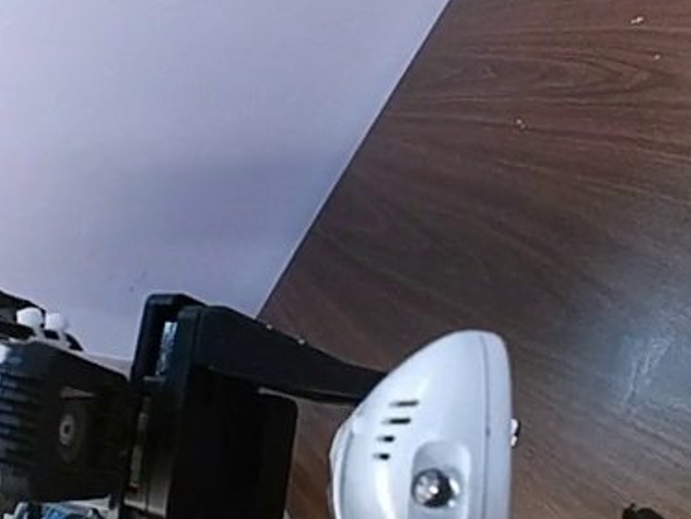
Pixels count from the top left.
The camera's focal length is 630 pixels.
Estimate how far from the lens the point at <163, 221> is.
Options: 76.7 centimetres | 156.7 centimetres
Answer: 76.7 centimetres
Could you tell me how far apart the point at <99, 245> and the point at <458, 329> really are?
Options: 48.0 centimetres | 15.3 centimetres | 8.6 centimetres | 27.1 centimetres
Answer: 48.0 centimetres
Estimate the real-world distance between the point at <649, 208> and the point at <86, 76>.
Options: 62.5 centimetres | 34.3 centimetres | 18.8 centimetres
Answer: 62.5 centimetres
